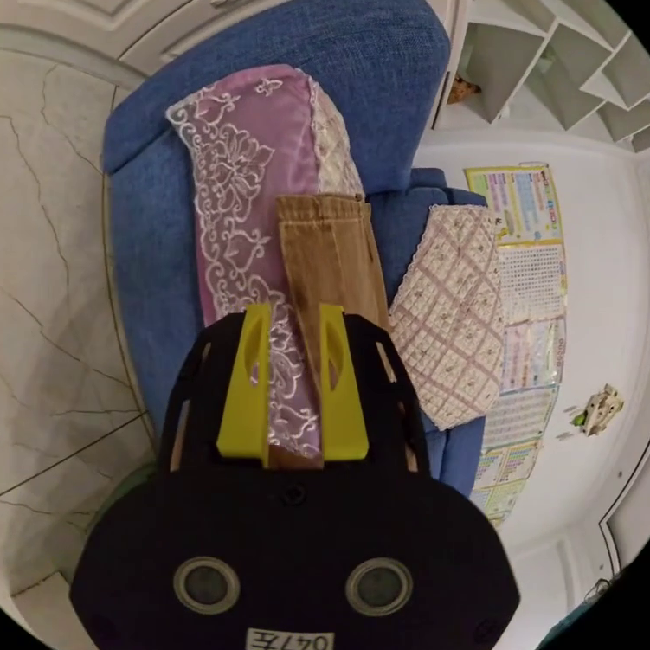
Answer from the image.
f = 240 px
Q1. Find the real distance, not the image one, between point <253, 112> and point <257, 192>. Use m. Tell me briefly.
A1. Just about 0.17 metres.

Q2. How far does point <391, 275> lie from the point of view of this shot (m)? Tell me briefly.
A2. Approximately 1.33 metres.

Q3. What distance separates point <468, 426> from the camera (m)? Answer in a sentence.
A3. I'd say 1.63 metres.

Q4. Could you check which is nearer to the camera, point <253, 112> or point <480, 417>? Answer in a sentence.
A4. Point <253, 112> is closer to the camera.

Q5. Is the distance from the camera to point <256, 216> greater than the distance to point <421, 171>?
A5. No.

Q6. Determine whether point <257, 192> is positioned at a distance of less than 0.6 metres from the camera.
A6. Yes.

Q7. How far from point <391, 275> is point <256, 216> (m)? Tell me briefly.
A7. Looks like 1.11 metres.

